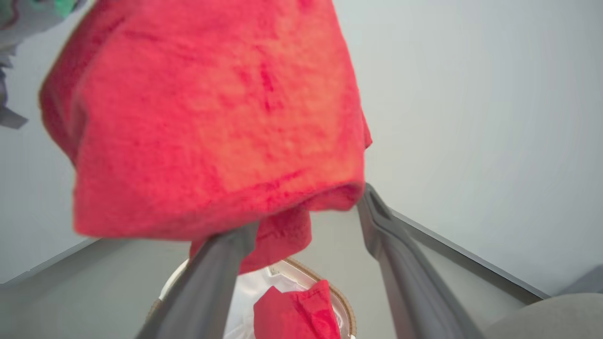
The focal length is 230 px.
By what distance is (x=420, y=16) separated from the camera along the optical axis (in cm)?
45.6

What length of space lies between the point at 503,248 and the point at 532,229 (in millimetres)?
81

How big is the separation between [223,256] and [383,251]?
51 millimetres

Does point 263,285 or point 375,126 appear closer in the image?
point 263,285

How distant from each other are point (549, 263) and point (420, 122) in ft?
1.40

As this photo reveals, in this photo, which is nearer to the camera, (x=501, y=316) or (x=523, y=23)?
(x=523, y=23)

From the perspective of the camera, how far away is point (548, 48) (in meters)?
0.37

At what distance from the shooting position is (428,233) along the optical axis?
0.64 meters

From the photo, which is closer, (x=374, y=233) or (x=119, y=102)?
(x=119, y=102)

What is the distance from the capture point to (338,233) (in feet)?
2.29

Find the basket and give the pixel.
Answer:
[343, 301]

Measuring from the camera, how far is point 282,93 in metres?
0.07

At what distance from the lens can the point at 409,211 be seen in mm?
649

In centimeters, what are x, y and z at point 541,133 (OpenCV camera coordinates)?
(45.6, -6.9, 42.0)

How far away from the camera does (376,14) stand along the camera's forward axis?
50.1 centimetres

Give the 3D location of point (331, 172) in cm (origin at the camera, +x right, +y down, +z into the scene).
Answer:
(1.0, 0.1, 7.8)

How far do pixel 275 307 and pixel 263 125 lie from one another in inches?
14.21

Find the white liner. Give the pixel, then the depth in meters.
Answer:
[245, 301], 0.449 meters

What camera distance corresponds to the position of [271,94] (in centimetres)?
7.3
